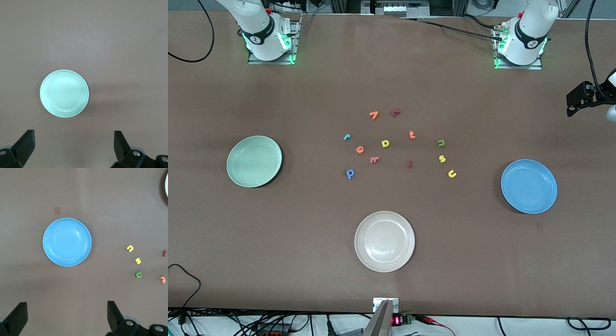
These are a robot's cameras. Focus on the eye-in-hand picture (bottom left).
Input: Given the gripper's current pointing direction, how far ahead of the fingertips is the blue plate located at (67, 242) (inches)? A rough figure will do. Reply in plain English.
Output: The along-axis distance from the fingertips to the blue plate located at (67, 242) works out to 16 inches.
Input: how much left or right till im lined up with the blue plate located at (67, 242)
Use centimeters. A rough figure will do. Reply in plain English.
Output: I need to move sideways to line up with the blue plate located at (67, 242), and the move is 3 centimeters to the left.
